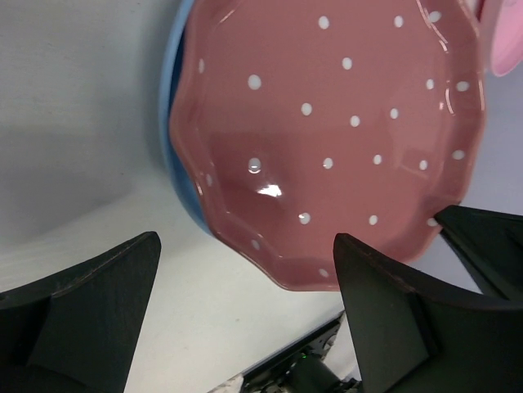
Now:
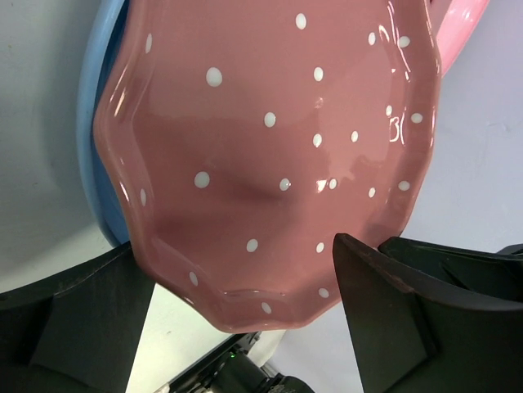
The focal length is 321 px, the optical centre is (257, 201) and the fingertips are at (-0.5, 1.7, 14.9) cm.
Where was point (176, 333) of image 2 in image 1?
[245, 322]
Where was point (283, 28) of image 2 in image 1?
[309, 31]
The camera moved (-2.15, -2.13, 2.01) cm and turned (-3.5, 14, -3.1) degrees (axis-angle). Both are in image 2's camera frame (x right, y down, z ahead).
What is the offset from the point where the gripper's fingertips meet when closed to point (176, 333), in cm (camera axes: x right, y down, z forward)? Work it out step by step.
Same point in image 1: (245, 322)
Lens distortion: small
With the camera's turn undone = (245, 322) rotated by (3.5, -14, 3.1) degrees = (159, 302)
Disparity in y = 302 - 333 = -31 px
Pixels from centre = 302 - 201 = 101 px
Depth = (focal length * move down - pixels from centre * move ahead) / disparity = (321 * (-2.13) - 101 * 2.01) / (-31) = (-683.73 - 203.01) / (-31) = -886.74 / (-31) = 28.6 cm
Right of the camera ≈ -7.3 cm
Down from the camera ≈ 11.9 cm
From the fingertips = (right, down, depth) - fingertips = (-7.3, 11.9, 28.6) - (-0.5, 1.7, 14.9) = (-6.8, 10.2, 13.7) cm
If I closed now, would that point be between the fingertips? no
